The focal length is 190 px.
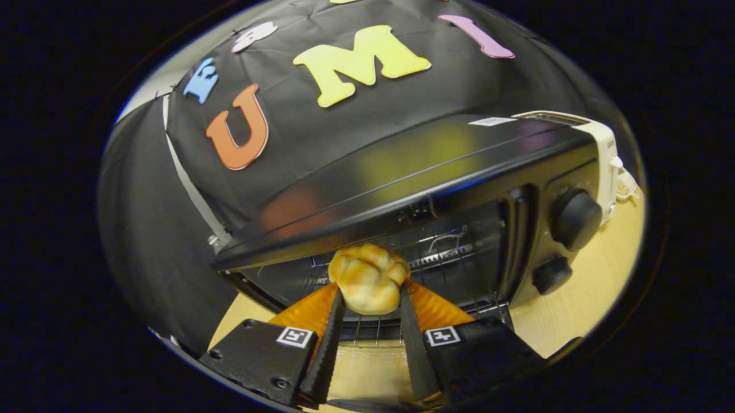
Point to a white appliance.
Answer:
(603,149)

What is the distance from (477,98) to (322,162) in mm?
517

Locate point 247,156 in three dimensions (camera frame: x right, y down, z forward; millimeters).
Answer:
(-436, -208, 506)

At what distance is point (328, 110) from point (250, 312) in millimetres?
627

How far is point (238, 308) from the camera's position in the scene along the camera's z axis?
0.295 m

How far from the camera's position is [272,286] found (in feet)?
0.588

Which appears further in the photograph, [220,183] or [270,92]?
[220,183]

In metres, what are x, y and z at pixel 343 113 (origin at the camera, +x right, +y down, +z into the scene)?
(-0.081, -0.303, 0.447)

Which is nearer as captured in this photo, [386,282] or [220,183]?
[386,282]

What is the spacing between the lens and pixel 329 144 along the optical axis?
488 millimetres

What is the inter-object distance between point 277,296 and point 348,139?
1.511 feet

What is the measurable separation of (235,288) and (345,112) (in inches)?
20.25

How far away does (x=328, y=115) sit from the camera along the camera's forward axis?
1.474 feet

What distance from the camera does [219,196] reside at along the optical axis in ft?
1.887

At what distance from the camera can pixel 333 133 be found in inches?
18.70

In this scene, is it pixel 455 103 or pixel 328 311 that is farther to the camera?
pixel 455 103

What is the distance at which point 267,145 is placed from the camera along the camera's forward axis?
1.613ft

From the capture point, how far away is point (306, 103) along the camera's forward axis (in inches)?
17.04
